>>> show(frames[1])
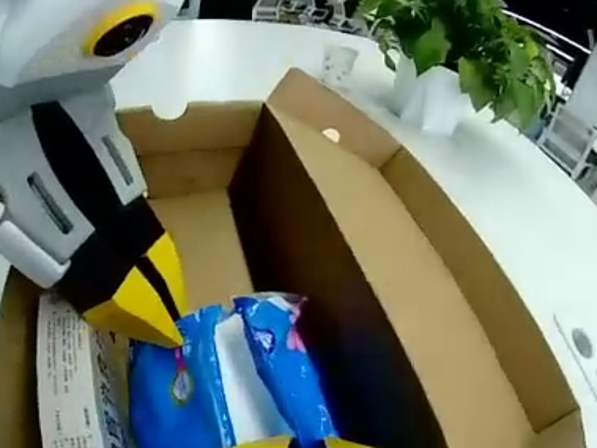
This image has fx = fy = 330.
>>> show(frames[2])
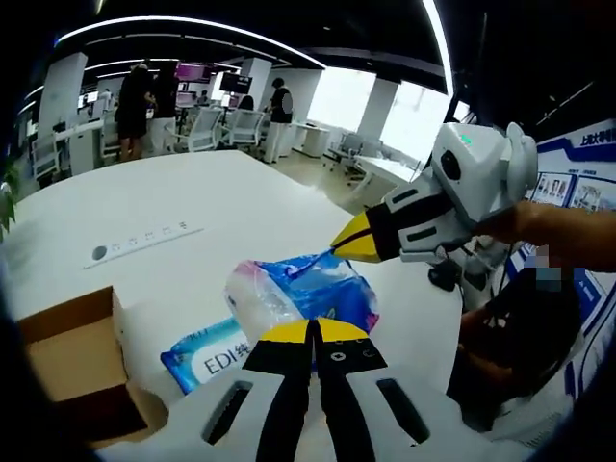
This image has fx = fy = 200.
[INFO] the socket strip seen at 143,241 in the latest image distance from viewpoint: 299 millimetres.
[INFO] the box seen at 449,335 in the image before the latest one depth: 158 millimetres.
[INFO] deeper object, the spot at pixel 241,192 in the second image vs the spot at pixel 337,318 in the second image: The spot at pixel 241,192 in the second image.
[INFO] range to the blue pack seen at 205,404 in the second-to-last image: 119 millimetres.
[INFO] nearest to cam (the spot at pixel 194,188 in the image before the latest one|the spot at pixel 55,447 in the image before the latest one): The spot at pixel 55,447 in the image before the latest one.
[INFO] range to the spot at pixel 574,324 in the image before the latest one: 271 millimetres.
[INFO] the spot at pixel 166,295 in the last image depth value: 238 millimetres.
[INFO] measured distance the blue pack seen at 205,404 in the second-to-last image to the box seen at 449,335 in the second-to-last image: 128 millimetres.
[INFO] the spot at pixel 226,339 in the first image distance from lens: 143 millimetres.
